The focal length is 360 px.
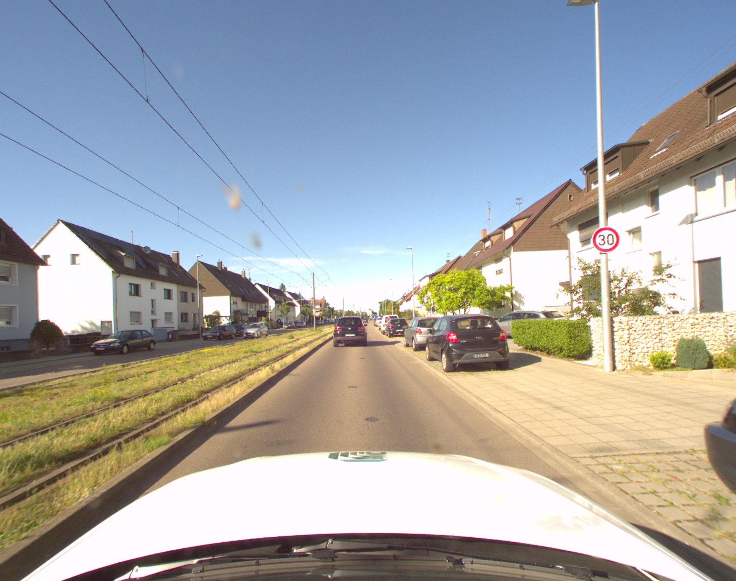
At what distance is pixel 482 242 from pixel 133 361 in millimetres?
39253

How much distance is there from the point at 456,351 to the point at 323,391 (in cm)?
370

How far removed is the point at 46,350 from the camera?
71.5 feet

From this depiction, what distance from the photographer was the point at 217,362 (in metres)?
12.4

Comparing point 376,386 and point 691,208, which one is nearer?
point 376,386

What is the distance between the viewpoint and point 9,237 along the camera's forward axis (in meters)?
24.2

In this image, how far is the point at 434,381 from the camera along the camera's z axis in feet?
27.3

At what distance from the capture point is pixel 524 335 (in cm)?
1288

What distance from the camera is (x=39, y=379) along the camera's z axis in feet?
34.2

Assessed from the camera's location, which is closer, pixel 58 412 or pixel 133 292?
pixel 58 412

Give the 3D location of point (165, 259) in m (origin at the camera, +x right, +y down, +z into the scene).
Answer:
(-27.95, -4.11, 48.23)

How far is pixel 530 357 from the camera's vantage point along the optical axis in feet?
36.6

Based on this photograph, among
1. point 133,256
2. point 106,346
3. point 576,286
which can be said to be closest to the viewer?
point 576,286

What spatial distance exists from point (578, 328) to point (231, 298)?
60246 millimetres

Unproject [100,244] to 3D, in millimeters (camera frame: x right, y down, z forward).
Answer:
(-26714, -4471, 34777)

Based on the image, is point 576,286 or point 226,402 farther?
point 576,286

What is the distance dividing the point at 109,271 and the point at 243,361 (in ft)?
93.5

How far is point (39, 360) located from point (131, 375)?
11.1 meters

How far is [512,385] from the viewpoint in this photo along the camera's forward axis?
730 centimetres

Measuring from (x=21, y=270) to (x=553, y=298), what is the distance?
124ft

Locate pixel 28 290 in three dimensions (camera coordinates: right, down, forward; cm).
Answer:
(-2363, 2, 2383)

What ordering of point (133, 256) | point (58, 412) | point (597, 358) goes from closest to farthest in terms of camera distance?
point (58, 412) → point (597, 358) → point (133, 256)

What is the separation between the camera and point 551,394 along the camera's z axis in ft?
21.0
